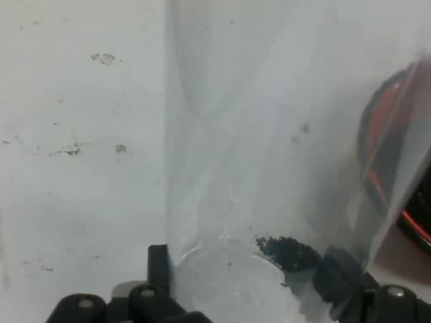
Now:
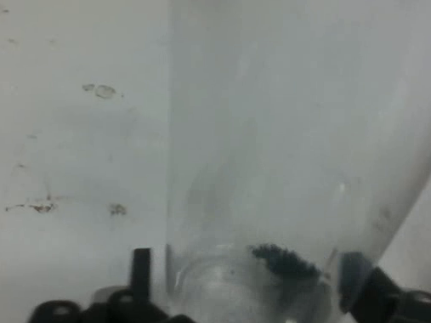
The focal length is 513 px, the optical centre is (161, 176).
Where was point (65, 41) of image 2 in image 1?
[74, 17]
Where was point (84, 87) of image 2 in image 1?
[92, 56]
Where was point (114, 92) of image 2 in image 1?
[114, 58]
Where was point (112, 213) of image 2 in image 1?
[117, 151]
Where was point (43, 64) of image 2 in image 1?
[61, 40]
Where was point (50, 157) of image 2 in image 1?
[74, 115]
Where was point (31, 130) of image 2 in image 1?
[58, 96]
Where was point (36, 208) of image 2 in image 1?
[69, 152]
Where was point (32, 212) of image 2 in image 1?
[66, 155]
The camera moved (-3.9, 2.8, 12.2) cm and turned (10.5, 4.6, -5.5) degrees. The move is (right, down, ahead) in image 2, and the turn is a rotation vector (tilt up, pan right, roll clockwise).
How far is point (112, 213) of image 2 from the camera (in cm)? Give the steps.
Same point in image 1: (117, 151)
Lens distortion: small
Corrected for the turn = (117, 151) rotated by (-10.5, -4.6, 5.5) degrees = (73, 239)
Parallax in x = 73 − 112 = -39 px
Pixels from centre = 73 − 161 = -88 px
Depth = (focal length × move right − pixels from centre × move ahead) ÷ parallax = (513 × (-3.9) − (-88) × 12.2) ÷ (-39) = (-2000.7 − (-1073.6)) ÷ (-39) = -927.1 ÷ (-39) = 23.8 cm
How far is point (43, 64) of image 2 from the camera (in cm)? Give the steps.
Same point in image 1: (61, 40)
Lens distortion: small
Corrected for the turn = (61, 40) rotated by (-10.5, -4.6, 5.5) degrees = (30, 125)
Parallax in y = 125 − 64 = 61 px
Pixels from centre = 125 − 176 = -51 px
Depth = (focal length × move down − pixels from centre × move ahead) ÷ parallax = (513 × 2.8 − (-51) × 12.2) ÷ 61 = (1436.4 − (-622.2)) ÷ 61 = 2058.6 ÷ 61 = 33.7 cm
